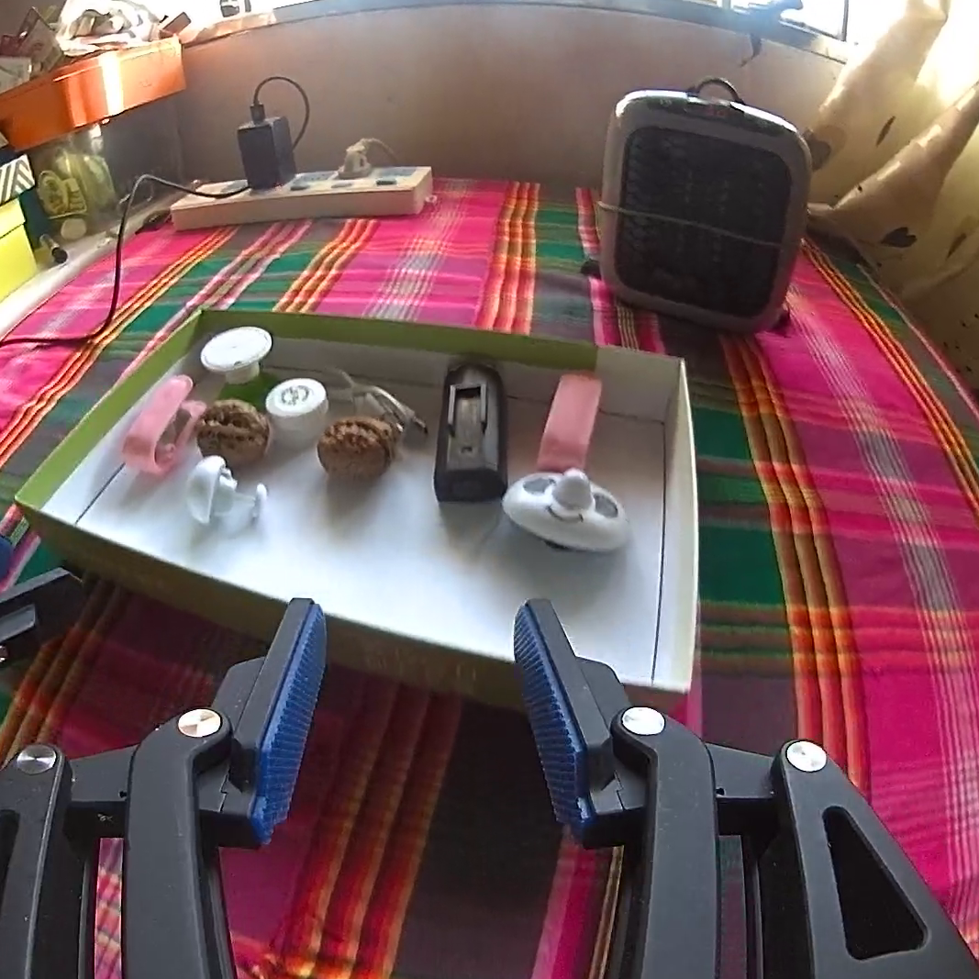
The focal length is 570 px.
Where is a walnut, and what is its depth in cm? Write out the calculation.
Location: (232, 430)
Endpoints: (200, 419), (267, 446)
Span in the image = sqrt((267 - 200)^2 + (446 - 419)^2) = 72 px
Actual span ≈ 3.0 cm
Distance = focal length * actual span / span in the image = 570 * 3.0 / 72 = 23.8 cm
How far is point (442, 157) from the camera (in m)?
0.571
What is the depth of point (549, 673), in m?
0.093
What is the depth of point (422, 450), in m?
0.238
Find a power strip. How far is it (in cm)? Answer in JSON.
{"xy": [395, 190], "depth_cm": 43.7}
